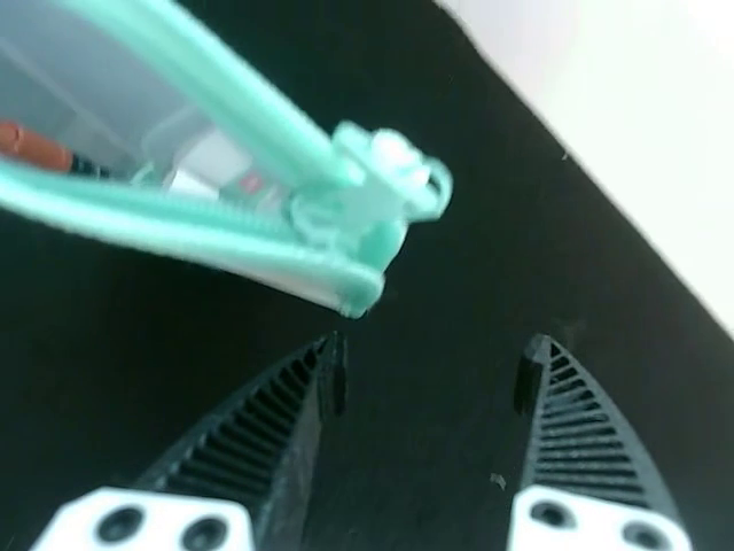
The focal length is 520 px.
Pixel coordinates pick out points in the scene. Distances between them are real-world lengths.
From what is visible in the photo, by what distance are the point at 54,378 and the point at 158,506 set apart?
0.748ft

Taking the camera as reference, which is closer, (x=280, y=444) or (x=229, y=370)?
(x=280, y=444)

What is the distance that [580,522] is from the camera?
7.3 cm

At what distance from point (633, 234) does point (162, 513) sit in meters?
0.414

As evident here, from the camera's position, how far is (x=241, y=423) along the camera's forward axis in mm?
99

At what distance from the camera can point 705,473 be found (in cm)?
35.8

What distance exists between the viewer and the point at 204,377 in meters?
0.280

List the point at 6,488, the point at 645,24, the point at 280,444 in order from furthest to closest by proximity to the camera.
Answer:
the point at 645,24 → the point at 6,488 → the point at 280,444

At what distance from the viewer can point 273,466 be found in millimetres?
92

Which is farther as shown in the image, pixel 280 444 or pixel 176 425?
pixel 176 425

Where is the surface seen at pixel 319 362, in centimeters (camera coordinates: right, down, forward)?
(-1.5, 2.1, 12.3)

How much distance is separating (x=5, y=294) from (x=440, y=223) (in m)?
0.254

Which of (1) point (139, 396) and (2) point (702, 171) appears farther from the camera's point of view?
(2) point (702, 171)

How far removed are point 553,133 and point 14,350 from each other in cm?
38.9

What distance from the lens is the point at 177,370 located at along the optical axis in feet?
0.908

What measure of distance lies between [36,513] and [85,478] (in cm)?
2.5

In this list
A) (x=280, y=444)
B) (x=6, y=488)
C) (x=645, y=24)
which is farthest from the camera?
(x=645, y=24)

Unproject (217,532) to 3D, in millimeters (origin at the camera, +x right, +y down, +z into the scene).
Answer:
(-23, 36, 73)

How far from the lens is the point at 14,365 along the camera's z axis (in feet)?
0.837

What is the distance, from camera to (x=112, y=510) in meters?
0.073

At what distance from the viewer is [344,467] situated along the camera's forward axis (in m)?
0.284

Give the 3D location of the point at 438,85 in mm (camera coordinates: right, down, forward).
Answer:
(44, -144, 392)

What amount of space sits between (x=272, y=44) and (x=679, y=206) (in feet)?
1.069
